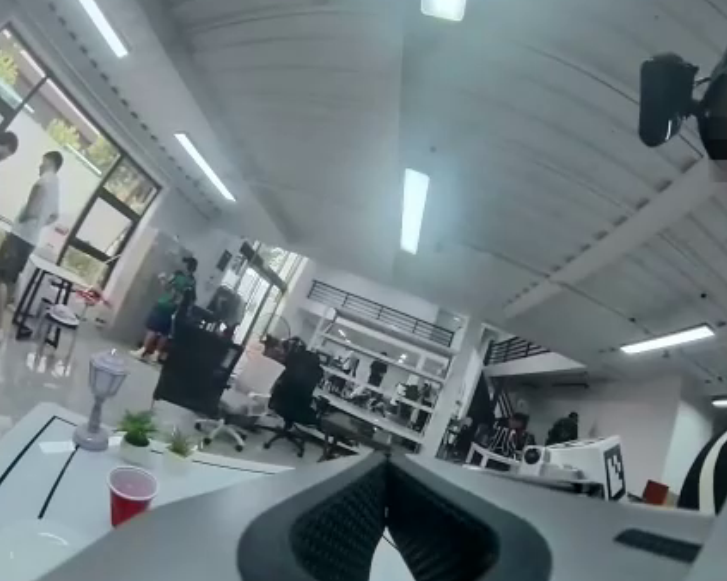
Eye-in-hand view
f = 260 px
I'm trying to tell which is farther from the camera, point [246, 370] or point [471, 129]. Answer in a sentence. When point [246, 370] and point [471, 129] are compared by camera distance, the farther is point [246, 370].
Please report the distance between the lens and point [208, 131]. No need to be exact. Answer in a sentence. The depth at point [208, 131] is 243 cm.
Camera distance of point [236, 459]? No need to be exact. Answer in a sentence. The image puts point [236, 459] at a depth of 54 cm.
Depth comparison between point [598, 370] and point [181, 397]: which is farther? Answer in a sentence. Measured from the camera, the farther of point [598, 370] and point [181, 397] is point [598, 370].
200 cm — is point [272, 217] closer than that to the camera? no
